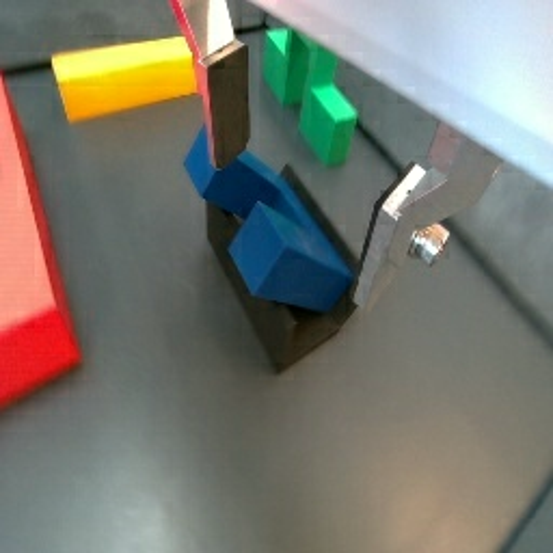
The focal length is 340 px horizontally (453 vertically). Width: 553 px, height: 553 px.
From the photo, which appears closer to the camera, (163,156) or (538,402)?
(538,402)

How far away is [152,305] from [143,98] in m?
0.220

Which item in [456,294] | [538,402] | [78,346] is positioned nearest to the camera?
[78,346]

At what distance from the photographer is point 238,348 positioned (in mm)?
258

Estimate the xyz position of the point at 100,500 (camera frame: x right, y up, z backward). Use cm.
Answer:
(-10.0, -9.8, -19.8)

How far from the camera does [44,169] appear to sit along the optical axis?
12.71 inches

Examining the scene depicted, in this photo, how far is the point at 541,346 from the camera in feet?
0.976

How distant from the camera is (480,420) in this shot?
255 mm

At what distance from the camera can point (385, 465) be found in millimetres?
229

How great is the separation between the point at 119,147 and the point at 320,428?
28.9cm

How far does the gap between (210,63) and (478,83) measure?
102mm

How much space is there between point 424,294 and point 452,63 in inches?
10.69

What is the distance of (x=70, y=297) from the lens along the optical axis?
260mm

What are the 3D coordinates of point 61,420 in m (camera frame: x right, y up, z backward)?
(-0.134, -0.068, -0.216)

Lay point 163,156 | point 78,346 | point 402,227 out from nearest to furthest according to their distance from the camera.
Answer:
point 402,227 < point 78,346 < point 163,156

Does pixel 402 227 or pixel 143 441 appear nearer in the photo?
pixel 402 227

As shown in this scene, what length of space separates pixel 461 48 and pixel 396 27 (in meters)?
0.013

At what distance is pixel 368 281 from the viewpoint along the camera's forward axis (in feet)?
0.396

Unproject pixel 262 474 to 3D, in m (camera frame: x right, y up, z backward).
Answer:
(-0.005, -0.094, -0.217)

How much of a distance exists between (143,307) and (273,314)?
4.23 inches

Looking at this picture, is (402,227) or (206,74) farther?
(206,74)

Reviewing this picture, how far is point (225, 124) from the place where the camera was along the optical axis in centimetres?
15.3

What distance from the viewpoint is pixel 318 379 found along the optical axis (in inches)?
10.02
